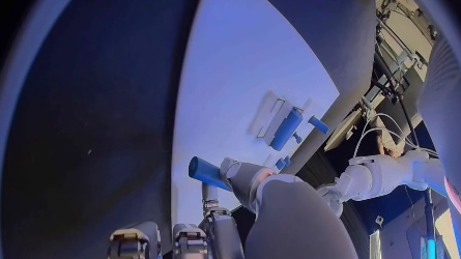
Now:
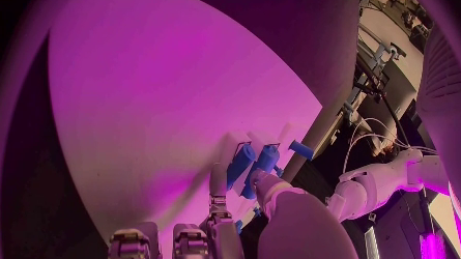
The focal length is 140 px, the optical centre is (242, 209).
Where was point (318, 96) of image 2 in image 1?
[336, 84]
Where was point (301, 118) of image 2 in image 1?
[321, 98]
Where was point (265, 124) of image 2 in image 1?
[294, 94]
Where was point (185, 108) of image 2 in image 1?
[253, 64]
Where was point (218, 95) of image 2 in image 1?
[271, 63]
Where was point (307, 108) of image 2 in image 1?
[326, 91]
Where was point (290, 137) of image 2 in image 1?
[311, 111]
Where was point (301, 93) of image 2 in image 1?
[322, 77]
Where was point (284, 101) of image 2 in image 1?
[309, 79]
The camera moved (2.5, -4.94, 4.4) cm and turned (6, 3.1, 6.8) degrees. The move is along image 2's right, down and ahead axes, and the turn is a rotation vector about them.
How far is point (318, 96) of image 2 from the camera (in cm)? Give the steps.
In image 1: (336, 84)
Lens distortion: too large to triangulate
Depth ≈ 20.5 cm
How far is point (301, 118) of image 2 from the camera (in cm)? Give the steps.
In image 1: (321, 98)
Lens distortion: too large to triangulate
Depth ≈ 21.1 cm
